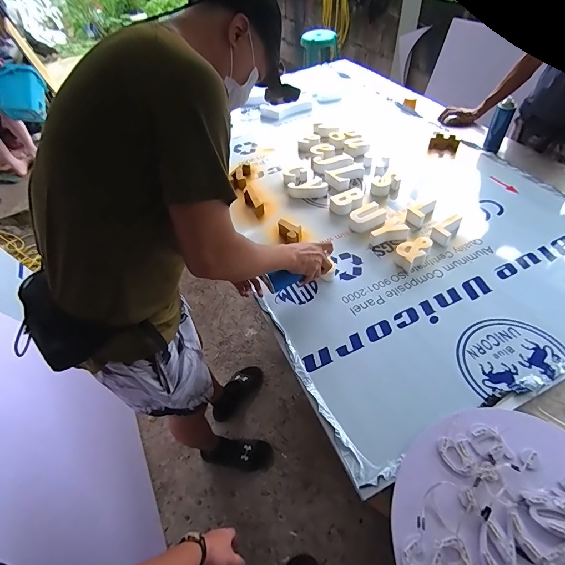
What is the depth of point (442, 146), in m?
1.330
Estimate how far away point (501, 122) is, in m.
1.287
